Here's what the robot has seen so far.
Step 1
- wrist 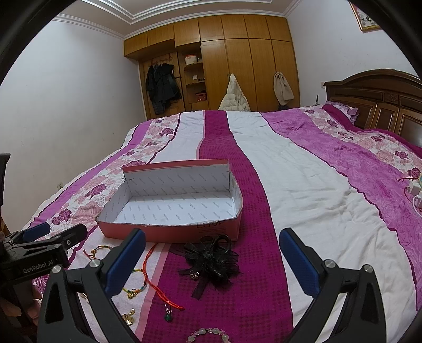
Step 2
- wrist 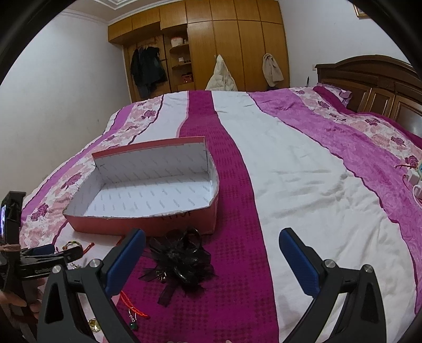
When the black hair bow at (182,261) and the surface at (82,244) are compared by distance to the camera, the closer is the black hair bow at (182,261).
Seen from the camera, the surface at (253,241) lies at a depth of 20cm.
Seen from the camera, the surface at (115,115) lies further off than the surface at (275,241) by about 87cm.
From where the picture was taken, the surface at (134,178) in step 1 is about 38cm away.
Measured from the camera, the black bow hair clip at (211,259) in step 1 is 19cm away.
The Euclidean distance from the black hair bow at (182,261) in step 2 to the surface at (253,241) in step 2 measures 10cm.
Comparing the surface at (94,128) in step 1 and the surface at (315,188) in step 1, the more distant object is the surface at (94,128) in step 1.
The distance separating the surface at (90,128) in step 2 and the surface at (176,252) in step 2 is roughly 236cm.
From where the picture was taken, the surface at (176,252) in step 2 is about 16cm away.
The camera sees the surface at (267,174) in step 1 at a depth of 43cm.
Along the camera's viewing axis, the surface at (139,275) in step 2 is 16cm out.
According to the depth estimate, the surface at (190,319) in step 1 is 14cm from the camera.
